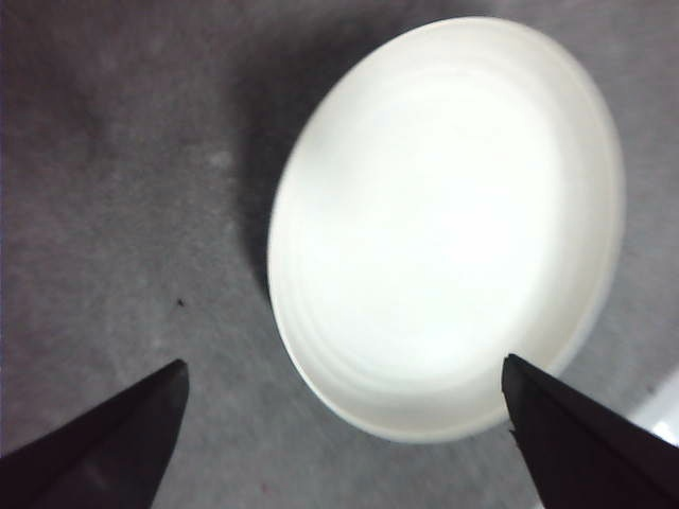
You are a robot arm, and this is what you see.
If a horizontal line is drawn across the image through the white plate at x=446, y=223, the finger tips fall below it.
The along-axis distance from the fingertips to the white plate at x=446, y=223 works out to 13.9 centimeters.
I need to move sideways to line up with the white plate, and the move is 5.1 centimeters right.
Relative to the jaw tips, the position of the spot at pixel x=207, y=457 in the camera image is lower.
